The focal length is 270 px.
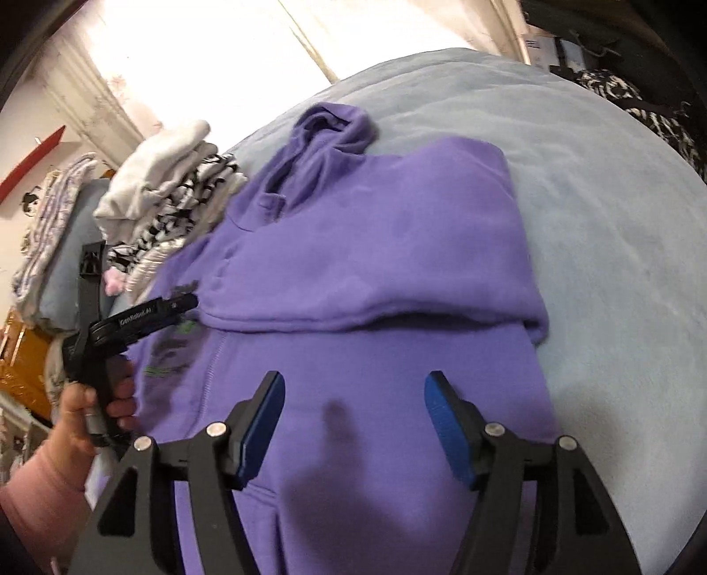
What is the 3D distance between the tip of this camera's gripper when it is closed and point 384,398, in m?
0.02

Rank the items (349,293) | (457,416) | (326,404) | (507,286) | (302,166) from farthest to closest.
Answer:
(302,166), (349,293), (326,404), (507,286), (457,416)

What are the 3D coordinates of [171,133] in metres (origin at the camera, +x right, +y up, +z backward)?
(-0.407, 0.379, -0.407)

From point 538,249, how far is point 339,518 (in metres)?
0.20

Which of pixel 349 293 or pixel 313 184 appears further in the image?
pixel 313 184

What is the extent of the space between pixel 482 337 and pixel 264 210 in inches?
13.07

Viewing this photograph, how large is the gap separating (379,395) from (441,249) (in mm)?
92

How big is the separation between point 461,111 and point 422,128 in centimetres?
7.1

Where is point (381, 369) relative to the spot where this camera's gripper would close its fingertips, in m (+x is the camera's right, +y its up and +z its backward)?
(0.014, 0.000, -0.022)

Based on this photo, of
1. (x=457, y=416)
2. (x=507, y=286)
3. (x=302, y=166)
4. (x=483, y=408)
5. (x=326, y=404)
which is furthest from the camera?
(x=302, y=166)

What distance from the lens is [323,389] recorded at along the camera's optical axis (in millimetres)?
161

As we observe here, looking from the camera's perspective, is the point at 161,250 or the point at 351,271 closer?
the point at 351,271

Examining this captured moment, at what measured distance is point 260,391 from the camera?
95 mm

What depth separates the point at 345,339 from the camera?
17.6 centimetres

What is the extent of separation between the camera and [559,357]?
0.360ft

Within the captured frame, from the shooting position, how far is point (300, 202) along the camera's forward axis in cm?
32.5

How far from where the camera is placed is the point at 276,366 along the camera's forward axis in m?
0.19

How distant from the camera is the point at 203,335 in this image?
0.870 ft

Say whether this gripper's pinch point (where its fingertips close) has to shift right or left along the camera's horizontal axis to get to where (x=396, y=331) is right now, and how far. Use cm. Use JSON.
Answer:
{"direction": "right", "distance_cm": 2.4}

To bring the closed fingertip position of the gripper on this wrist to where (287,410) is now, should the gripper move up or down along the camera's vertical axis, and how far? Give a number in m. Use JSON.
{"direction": "down", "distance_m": 0.031}

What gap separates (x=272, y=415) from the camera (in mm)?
93

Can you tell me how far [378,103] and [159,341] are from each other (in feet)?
1.95

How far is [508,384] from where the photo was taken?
0.11m

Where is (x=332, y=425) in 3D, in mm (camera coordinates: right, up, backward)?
(-12, -67, -141)

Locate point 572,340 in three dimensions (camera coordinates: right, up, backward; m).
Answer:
(0.116, -0.019, -0.110)

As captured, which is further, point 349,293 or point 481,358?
point 349,293

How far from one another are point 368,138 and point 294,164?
126 mm
